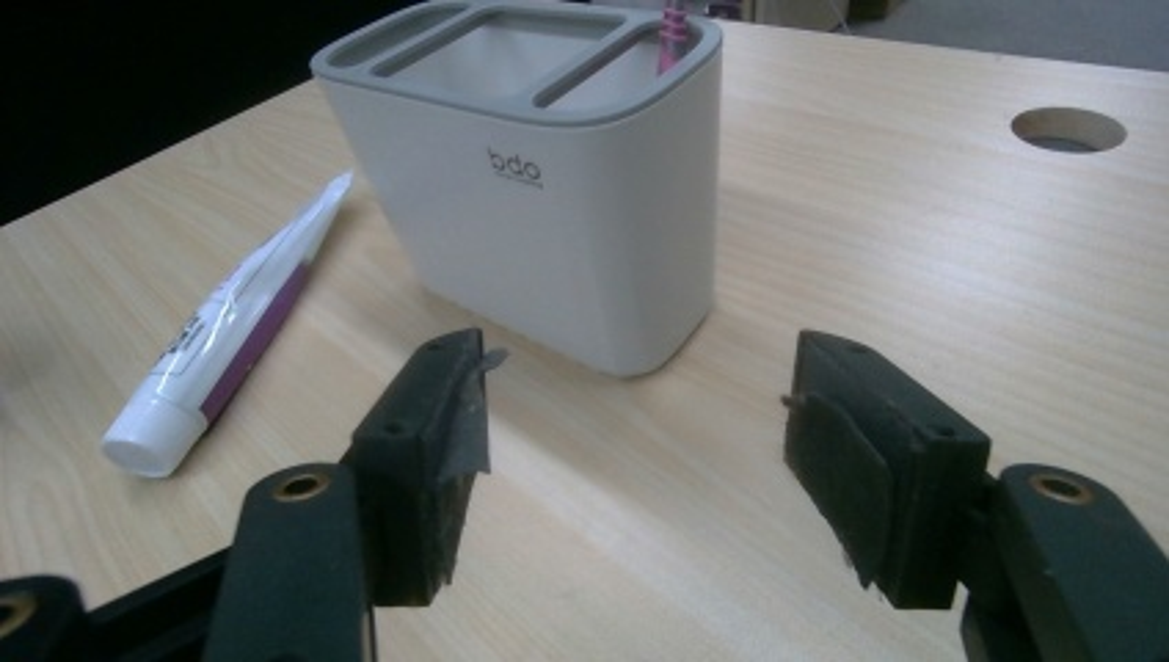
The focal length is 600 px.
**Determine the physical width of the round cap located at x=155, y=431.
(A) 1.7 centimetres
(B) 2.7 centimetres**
(B) 2.7 centimetres

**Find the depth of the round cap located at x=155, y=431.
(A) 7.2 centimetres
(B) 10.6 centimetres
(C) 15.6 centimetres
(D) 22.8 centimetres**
(D) 22.8 centimetres

